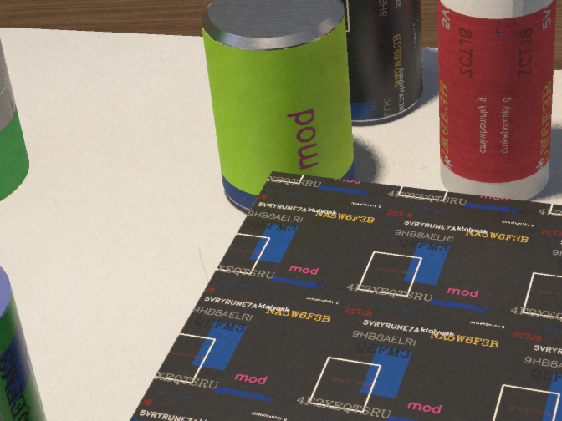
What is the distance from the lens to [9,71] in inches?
34.26

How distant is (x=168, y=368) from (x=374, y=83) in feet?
0.886

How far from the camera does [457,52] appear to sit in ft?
2.168

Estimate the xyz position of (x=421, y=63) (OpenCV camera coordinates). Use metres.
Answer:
(0.084, -0.088, 0.783)

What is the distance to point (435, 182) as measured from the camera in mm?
727

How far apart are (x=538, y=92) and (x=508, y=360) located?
182mm

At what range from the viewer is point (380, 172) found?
73.9 cm

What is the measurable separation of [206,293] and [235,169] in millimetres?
125

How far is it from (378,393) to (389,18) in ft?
0.911

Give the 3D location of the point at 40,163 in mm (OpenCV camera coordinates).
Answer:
(-142, -28, 776)

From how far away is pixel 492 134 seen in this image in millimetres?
678

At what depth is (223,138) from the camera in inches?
27.49

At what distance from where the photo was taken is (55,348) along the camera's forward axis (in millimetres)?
640

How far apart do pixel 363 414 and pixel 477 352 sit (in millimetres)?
59

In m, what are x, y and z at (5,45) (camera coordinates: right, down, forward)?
(-0.188, -0.113, 0.900)

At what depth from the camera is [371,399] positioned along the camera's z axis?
20.83 inches

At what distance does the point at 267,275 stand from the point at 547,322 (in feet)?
0.420

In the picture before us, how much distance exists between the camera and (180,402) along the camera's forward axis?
53.7 cm
